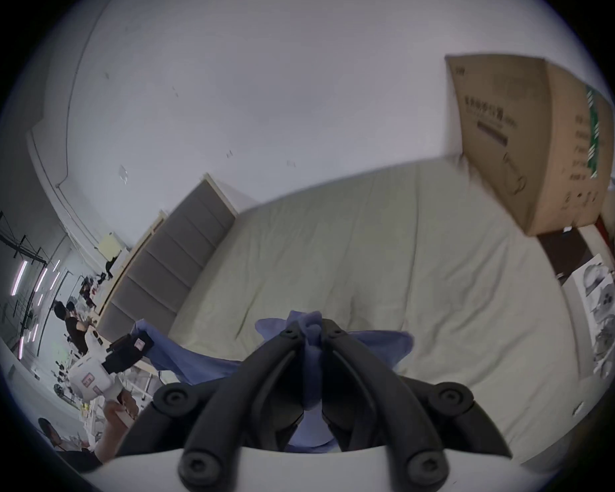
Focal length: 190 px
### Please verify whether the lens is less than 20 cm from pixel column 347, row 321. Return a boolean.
false

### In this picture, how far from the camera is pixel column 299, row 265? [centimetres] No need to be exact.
66 cm.

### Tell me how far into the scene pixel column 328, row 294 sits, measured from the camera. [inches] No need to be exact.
Approximately 21 in.

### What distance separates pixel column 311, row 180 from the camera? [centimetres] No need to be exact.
That's 105 cm.

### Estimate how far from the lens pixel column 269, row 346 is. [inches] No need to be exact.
Somewhere near 3 in.

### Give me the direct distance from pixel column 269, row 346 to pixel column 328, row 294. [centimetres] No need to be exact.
Roughly 46 cm in a straight line.

